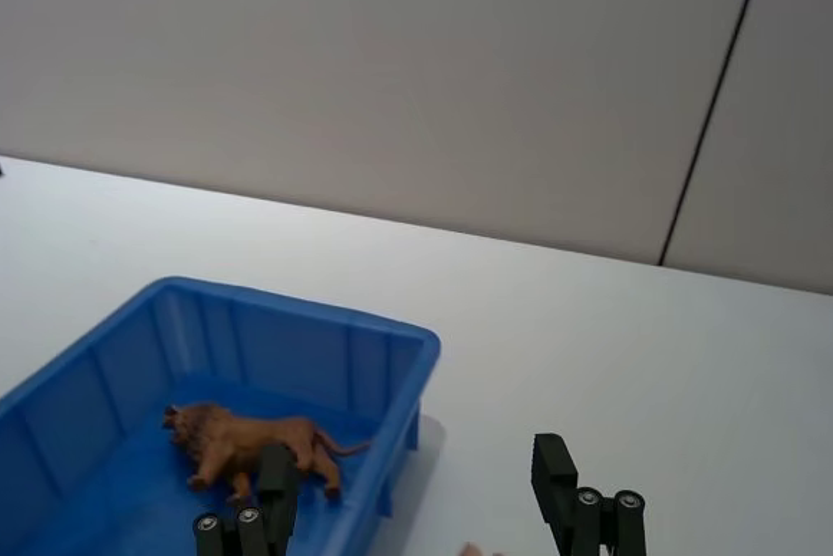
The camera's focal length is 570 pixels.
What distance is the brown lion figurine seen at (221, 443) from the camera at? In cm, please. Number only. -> 29.5
